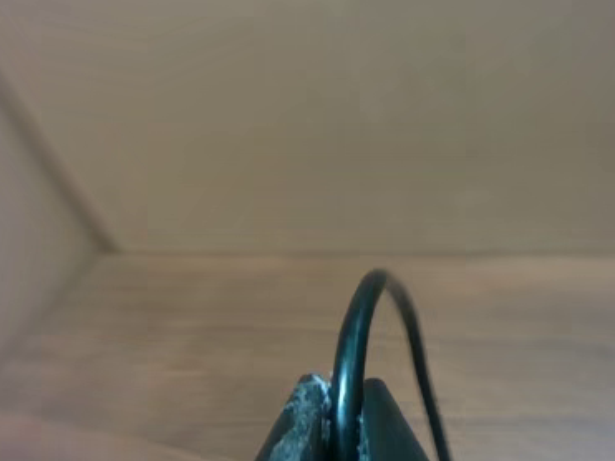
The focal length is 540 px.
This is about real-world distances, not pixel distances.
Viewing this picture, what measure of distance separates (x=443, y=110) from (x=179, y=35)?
1.283 ft

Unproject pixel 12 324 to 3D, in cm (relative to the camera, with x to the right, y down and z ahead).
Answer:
(-57.3, 18.2, 111.1)

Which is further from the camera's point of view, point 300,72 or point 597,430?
point 300,72

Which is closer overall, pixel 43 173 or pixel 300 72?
pixel 300 72

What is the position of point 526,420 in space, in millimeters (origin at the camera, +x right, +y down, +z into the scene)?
(248, 215, 596)

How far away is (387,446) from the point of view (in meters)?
0.068

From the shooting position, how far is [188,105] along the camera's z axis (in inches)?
33.93

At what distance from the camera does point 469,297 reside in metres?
0.762

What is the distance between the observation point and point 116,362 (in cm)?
95.3

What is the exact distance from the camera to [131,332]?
0.999 metres

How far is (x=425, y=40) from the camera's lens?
63.0 cm

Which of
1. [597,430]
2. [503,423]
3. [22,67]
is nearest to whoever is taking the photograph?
[597,430]

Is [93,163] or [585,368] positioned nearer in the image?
[585,368]

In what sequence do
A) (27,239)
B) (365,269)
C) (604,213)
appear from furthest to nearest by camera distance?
(27,239) > (365,269) > (604,213)

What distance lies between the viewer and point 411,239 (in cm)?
86.0

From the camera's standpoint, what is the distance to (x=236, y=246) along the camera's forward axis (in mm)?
1053

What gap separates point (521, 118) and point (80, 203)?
91.3cm

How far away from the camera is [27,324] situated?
3.724ft

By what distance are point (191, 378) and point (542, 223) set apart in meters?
0.574

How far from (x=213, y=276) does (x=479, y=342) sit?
1.755ft

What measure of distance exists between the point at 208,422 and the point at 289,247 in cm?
33.8

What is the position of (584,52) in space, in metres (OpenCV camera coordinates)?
(0.308, -0.198, 0.562)

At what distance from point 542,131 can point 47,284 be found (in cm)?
100.9
